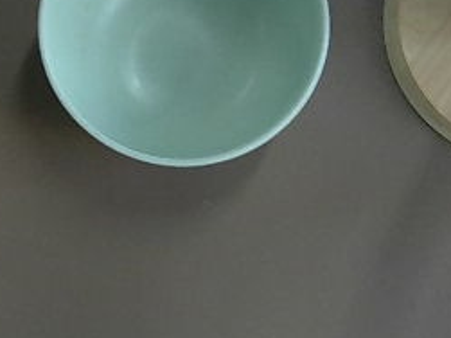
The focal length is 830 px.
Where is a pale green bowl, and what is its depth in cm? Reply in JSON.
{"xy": [184, 13], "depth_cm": 43.4}
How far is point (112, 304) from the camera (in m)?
0.426
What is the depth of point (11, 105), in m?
0.437
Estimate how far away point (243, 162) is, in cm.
43.5
